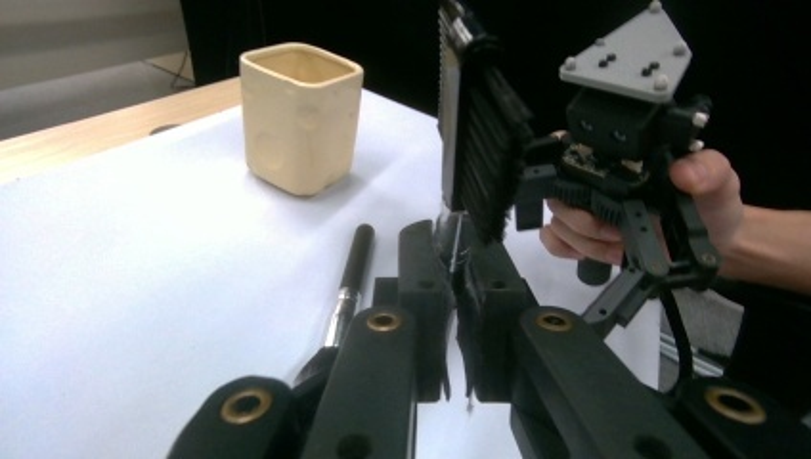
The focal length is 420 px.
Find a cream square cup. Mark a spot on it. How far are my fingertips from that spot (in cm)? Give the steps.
Where the fingertips would meet: at (441, 257), depth ≈ 11.4 cm
Cream square cup: at (316, 136), depth ≈ 33.7 cm
Ahead = object depth - fingertip depth = 33.7 - 11.4 = 22.3 cm
Right of the fingertips ≈ -8.2 cm
Down from the fingertips ≈ -8.3 cm
Distance = √(ahead² + right² + down²) = √(22.3² + (-8.2)² + (-8.3)²) = 25.2 cm
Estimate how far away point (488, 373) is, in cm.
8.0
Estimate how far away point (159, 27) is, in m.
1.438
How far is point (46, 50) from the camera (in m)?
1.218
